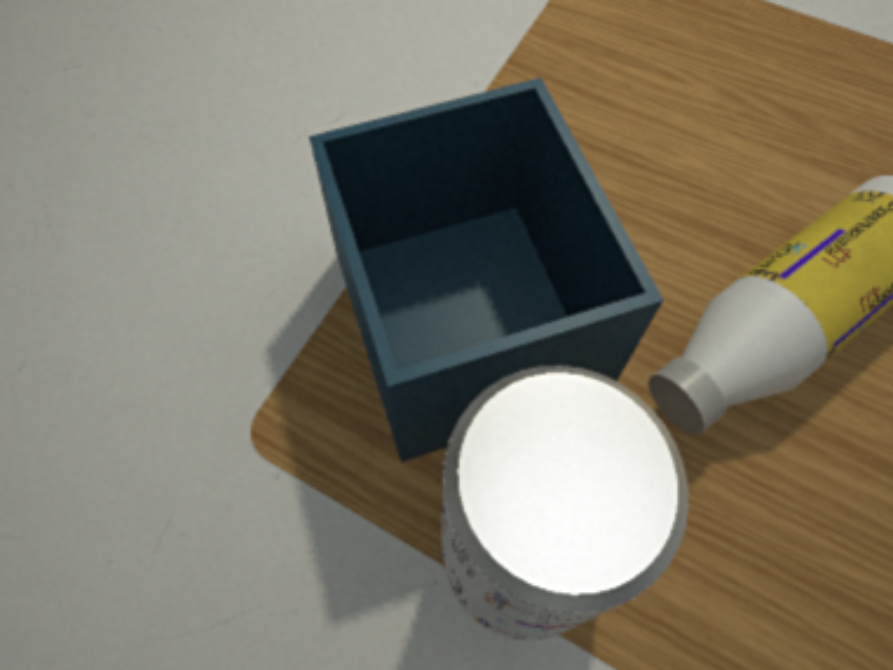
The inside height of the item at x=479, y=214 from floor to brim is 88 mm.
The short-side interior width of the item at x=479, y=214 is 91 mm.
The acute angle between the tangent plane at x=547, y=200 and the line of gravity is 0°.
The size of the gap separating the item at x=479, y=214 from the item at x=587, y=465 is 18 mm.
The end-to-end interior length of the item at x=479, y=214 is 102 mm.
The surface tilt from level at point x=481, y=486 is 0°.
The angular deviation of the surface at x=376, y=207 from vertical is 0°.
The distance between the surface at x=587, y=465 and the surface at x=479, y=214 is 196 mm.
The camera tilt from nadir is 25°.
